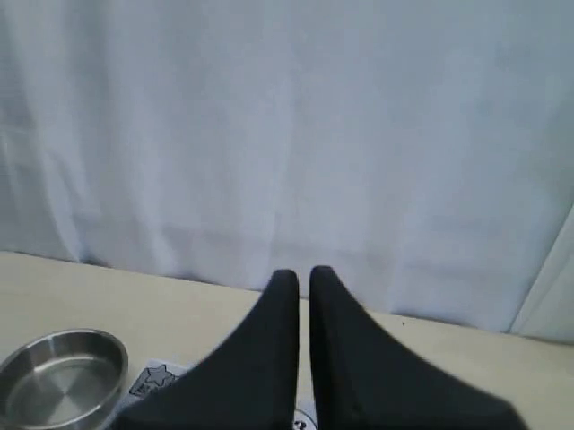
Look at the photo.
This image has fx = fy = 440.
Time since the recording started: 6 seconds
how far between the bowl at (63, 376) and the spot at (208, 182)
Answer in a sentence.
Answer: The real-world distance between the bowl at (63, 376) and the spot at (208, 182) is approximately 0.380 meters.
What distance separates the bowl at (63, 376) from the camera? Answer in a sentence.
Answer: The camera is separated from the bowl at (63, 376) by 0.680 meters.
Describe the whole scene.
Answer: A shiny metal bowl sits at the lower left of a pale tabletop, next to a light grey item with a dark star outline on it. The dark fingers of a gripper reach up from the bottom of the view, partly covering the grey item and something round and white. A pale curtain hangs behind the table.
What's the camera's distance to the spot at (208, 182)? Answer in a sentence.
Answer: The spot at (208, 182) lies at roughly 0.801 meters from the camera.
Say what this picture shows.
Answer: It shows a gripper's dark fingers over a pale table with a metal bowl and a grey item bearing a star outline, in front of a light curtain.
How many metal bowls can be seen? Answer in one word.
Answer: One
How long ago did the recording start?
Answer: 6 seconds ago
State how much farther from the camera the spot at (294, 116) is than the spot at (339, 305). Answer in a sentence.
Answer: Relative to the camera, the spot at (294, 116) is deeper than the spot at (339, 305) by 0.626 meters.
